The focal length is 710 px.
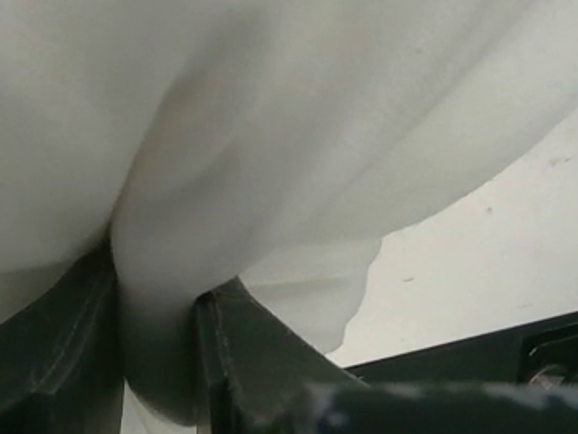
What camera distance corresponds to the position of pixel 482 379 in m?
0.487

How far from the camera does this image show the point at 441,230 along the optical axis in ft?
1.308

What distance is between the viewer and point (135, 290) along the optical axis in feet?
0.436

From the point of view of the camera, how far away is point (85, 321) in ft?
0.318

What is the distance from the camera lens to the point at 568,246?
45.2cm

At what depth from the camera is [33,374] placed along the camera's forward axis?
7.6cm

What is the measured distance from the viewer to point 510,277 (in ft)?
1.458

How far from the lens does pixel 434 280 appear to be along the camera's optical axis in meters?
0.419

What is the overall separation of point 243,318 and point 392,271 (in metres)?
0.309

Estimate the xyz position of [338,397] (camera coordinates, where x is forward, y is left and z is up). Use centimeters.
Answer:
(3.5, -0.2, -0.8)

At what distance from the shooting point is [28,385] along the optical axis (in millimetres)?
72

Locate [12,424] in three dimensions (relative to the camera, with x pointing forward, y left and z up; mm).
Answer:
(59, 24, -18)

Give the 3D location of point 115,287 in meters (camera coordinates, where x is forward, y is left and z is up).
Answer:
(0.128, 0.032, -0.013)
